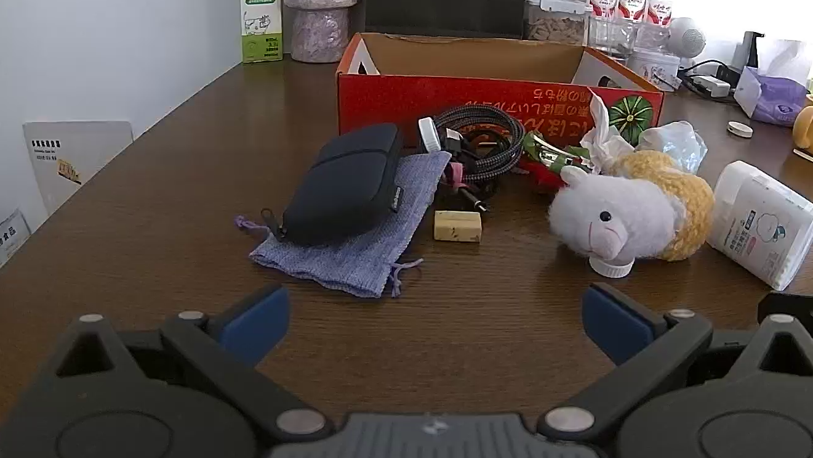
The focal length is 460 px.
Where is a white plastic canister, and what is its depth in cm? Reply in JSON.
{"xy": [764, 220], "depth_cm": 25.8}
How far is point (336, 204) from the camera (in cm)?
26.6
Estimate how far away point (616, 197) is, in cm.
26.5
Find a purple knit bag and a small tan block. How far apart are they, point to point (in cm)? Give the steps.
Purple knit bag: pixel (349, 254), depth ~ 26.9 cm
Small tan block: pixel (458, 225), depth ~ 30.3 cm
Difference across the image ~ 6.8 cm
Depth difference = 30.3 - 26.9 = 3.4 cm
Straight-line distance = sqrt(difference across the image**2 + depth difference**2) = sqrt(6.8**2 + 3.4**2) = 7.6 cm
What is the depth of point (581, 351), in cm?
22.2
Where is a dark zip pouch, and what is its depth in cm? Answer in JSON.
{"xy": [346, 184], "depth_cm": 28.4}
